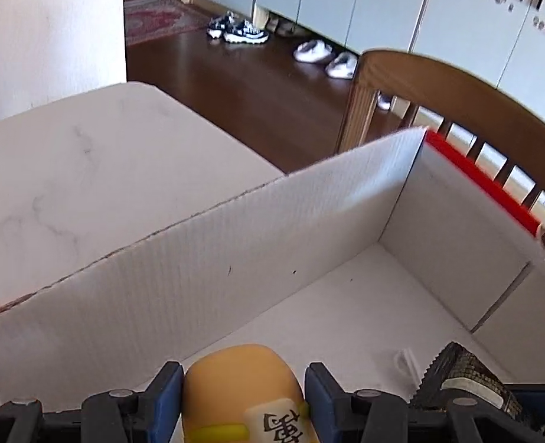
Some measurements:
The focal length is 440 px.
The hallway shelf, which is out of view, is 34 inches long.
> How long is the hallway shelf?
The hallway shelf is 34 inches long.
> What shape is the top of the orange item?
Rounded, like a dome.
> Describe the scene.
A white-walled box sits beside a pale tabletop, with a rounded orange item between black gripper fingers at the bottom. A wooden chair stands behind the box, and some shoes lie on the dark floor in the background.
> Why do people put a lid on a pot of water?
A lid traps heat so the water boils faster.
> Depth estimate for the point near 249,405, please. [cm] Leave out the unit.
12.1
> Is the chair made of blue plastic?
No, it's brown wood.
> Can you tell how far pixel 296,214 is from the camera? [cm] Leave out the unit.
22.5
